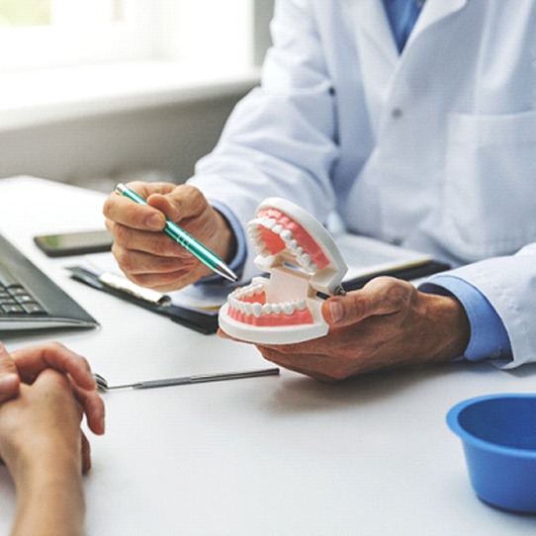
Q1. Which has the larger distance to the camera, the black clipboard at (153, 306) or the dental teeth model at (288, 278)? Tell me briefly.
A1. The black clipboard is further.

Q2. Planning a pinch grasp: is the green pen at (185, 239) narrower than the 0.03m finger gap?
A2. yep

Q3. Whats the length of the green pen at (185, 239)
Measure in meters. Tell me briefly.
A3. Approximately 0.13m.

Q4. Longest dimension, the metal dental instrument at (182, 380) vs the dental teeth model at (288, 278): which is greater? Tell me briefly.
A4. the metal dental instrument

Q5. Judging from the image, how far is the metal dental instrument at (182, 380) from the green pen at (185, 239)? Measure in meters. Tell me briefly.
A5. Estimated: 0.14m.

